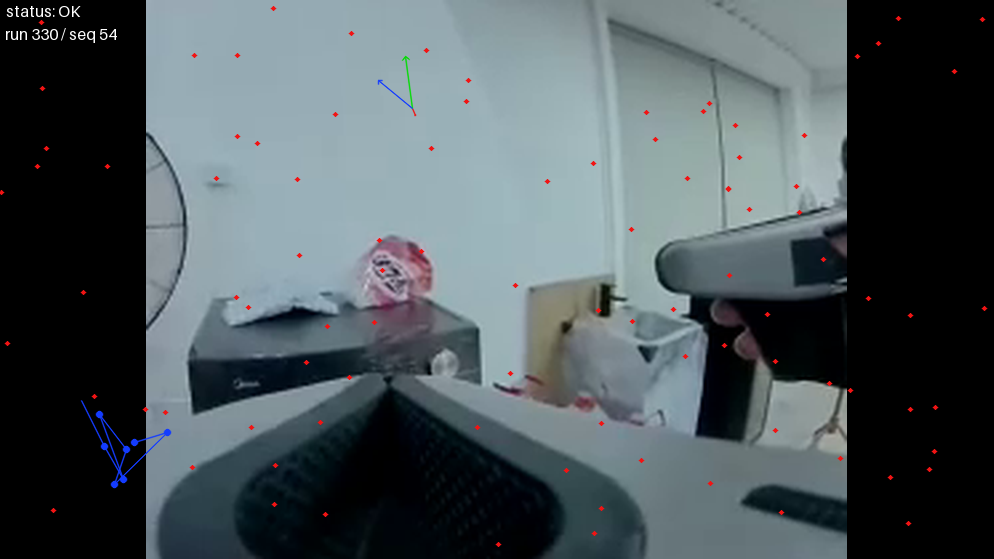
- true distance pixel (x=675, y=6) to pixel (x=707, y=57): 2.6 ft
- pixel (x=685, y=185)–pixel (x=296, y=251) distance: 9.1 ft
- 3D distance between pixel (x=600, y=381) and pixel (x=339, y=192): 4.7 ft
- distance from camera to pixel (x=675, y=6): 8.3 ft
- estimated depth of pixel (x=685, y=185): 9.9 ft
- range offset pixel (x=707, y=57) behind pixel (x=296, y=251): 5.8 ft
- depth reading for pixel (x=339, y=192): 4.6 ft
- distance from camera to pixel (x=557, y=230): 6.8 ft
